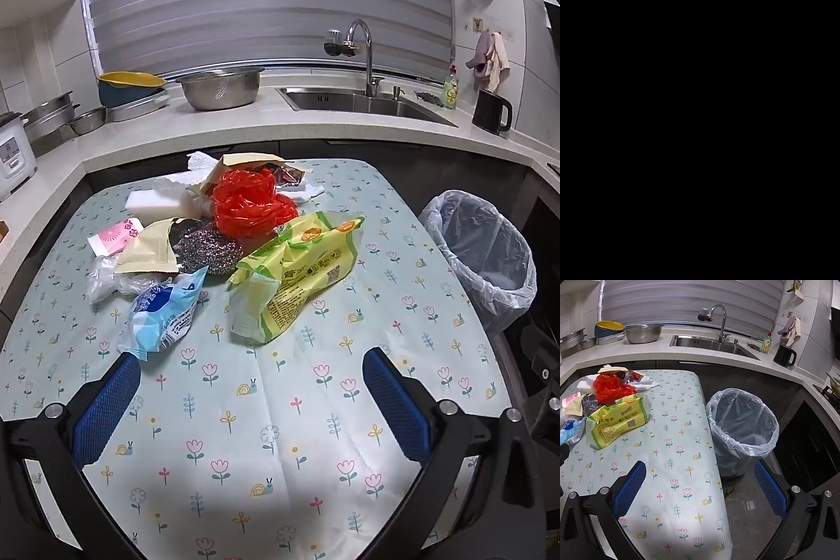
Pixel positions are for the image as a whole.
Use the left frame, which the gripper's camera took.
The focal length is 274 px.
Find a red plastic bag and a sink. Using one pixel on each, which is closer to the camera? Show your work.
Red plastic bag: pixel (248, 204), depth: about 30.2 cm
Sink: pixel (364, 102), depth: about 88.3 cm
Depths: 30.2 < 88.3
Answer: red plastic bag
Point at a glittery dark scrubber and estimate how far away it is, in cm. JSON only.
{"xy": [204, 248], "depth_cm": 31.5}
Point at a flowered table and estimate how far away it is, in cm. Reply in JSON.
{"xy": [248, 428], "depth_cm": 21.5}
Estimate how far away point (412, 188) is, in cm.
68.2
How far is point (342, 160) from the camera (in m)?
0.543
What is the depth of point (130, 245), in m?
0.314
